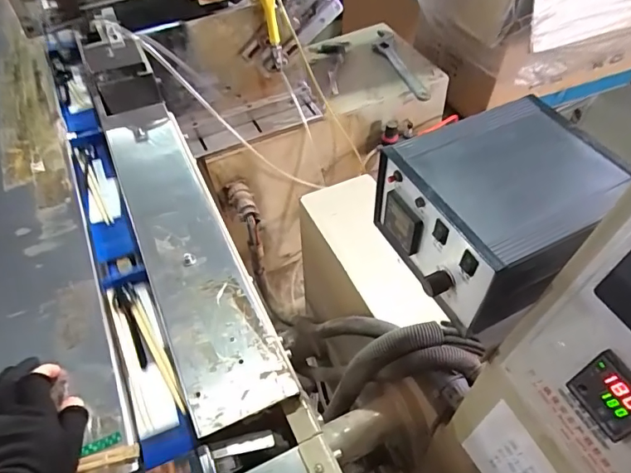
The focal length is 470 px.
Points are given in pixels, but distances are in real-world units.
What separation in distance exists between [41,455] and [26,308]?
0.664ft

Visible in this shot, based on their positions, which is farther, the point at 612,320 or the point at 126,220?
the point at 126,220

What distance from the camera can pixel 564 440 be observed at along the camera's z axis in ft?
1.195

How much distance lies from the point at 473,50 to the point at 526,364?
1119mm

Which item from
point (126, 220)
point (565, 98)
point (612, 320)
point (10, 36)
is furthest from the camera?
point (565, 98)

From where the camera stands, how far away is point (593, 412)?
326mm

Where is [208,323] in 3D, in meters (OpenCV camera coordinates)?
(-0.124, 0.101, 0.540)

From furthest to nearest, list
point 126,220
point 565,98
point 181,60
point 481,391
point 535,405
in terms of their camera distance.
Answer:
point 565,98
point 181,60
point 126,220
point 481,391
point 535,405

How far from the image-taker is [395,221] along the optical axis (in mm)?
452

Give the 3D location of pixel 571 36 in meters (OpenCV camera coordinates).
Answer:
(0.590, -0.461, 1.068)

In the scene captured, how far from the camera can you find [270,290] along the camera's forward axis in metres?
1.272

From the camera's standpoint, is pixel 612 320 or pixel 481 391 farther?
pixel 481 391

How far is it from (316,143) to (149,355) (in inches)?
26.57

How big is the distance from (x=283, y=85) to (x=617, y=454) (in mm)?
907

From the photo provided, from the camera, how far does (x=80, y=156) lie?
0.764 metres

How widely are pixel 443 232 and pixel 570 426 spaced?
0.180 metres

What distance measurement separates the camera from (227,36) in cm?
91.4

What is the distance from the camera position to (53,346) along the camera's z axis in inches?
21.04

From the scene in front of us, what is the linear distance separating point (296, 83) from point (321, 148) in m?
0.157

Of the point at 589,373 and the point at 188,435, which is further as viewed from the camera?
the point at 188,435

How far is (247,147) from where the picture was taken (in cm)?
97.9

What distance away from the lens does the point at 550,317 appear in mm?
353

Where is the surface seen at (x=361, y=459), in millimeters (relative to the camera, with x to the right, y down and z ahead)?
(77, 370, 761)
